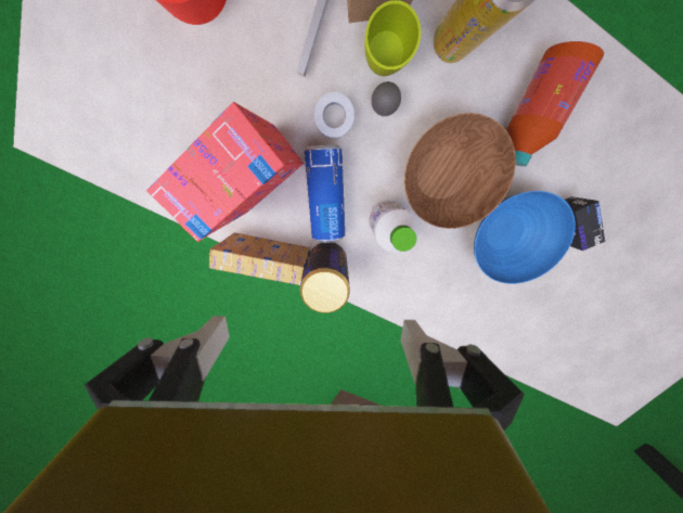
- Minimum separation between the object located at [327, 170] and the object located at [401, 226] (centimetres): 3.9
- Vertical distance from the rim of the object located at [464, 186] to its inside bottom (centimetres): 5.6
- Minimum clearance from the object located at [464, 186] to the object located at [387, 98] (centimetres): 5.3
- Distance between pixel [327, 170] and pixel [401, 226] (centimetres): 12.5
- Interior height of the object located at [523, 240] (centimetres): 4.6
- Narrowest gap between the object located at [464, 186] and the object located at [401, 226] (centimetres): 0.5
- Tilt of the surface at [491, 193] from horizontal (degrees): 63
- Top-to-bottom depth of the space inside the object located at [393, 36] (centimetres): 4.7
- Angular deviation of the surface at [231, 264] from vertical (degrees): 90
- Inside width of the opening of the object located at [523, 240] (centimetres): 14.2
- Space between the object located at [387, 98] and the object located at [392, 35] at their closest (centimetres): 0.7
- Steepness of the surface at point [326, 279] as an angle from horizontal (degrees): 0
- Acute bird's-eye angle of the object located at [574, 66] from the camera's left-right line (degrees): 72
